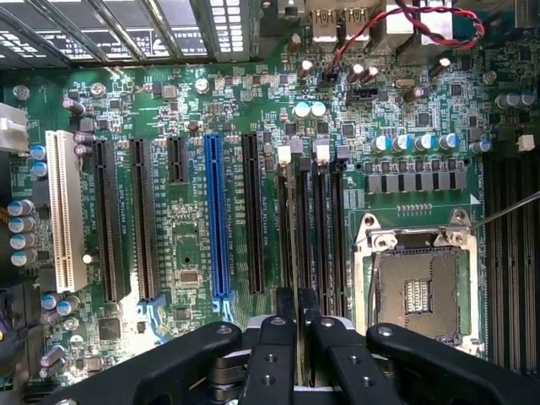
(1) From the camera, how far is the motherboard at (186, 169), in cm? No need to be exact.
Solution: Around 19 cm.
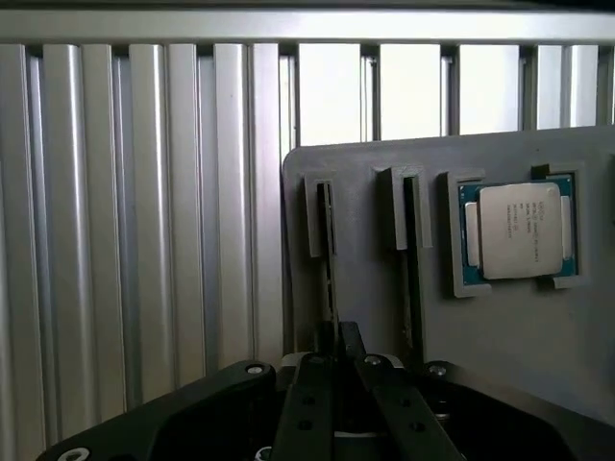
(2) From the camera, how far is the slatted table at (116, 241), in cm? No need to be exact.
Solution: Around 18 cm.
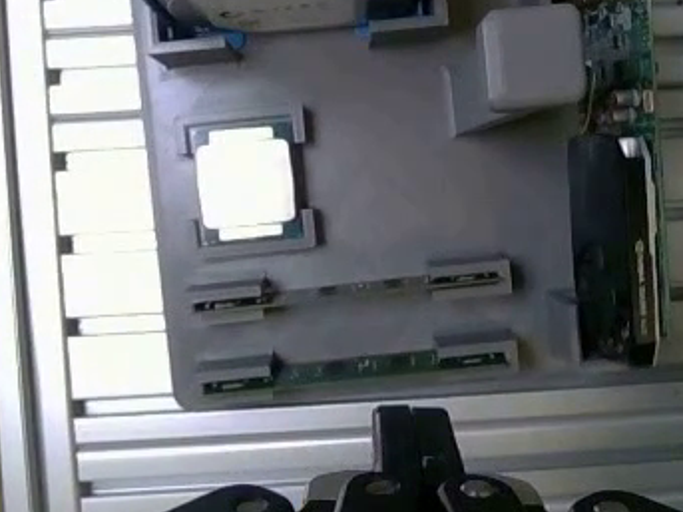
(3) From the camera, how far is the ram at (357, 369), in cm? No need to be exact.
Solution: Around 36 cm.
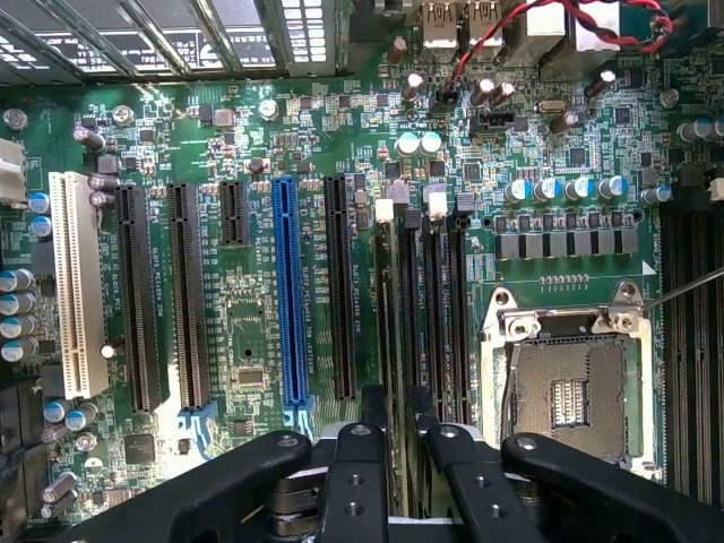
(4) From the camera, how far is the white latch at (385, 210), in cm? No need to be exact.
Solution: Around 17 cm.
